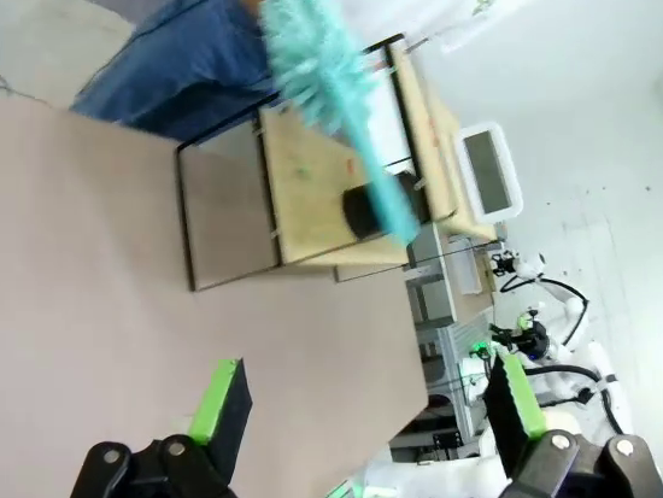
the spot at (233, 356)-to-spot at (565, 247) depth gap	267 centimeters
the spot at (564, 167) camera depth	327 centimeters
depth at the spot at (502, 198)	55 centimeters
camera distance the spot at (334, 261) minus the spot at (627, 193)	-239 centimeters
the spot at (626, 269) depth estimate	299 centimeters
